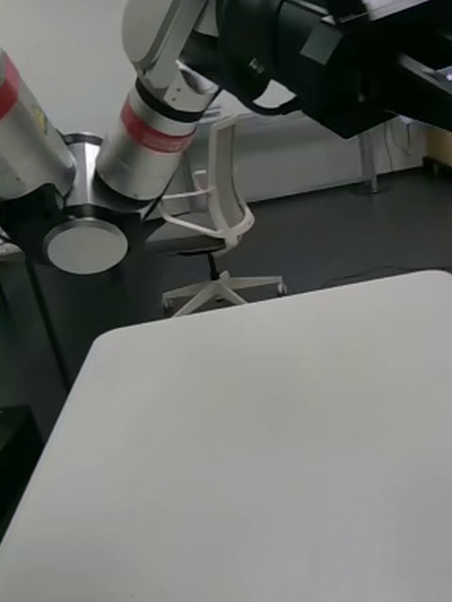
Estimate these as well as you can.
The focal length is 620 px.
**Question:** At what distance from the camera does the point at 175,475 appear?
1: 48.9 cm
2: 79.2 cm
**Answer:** 2

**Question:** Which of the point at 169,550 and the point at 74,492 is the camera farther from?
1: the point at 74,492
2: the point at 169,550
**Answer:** 1

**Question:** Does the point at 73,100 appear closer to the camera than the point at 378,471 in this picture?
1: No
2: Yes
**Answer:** 1

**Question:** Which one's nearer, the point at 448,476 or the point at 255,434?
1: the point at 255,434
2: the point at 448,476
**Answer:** 2

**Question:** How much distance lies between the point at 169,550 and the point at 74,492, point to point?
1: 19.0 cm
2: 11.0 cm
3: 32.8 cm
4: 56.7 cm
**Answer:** 1

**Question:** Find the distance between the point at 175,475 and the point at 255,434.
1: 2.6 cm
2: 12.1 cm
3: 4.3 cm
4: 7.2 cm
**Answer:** 2

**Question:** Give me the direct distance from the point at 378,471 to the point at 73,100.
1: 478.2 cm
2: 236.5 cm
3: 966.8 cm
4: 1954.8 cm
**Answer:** 1

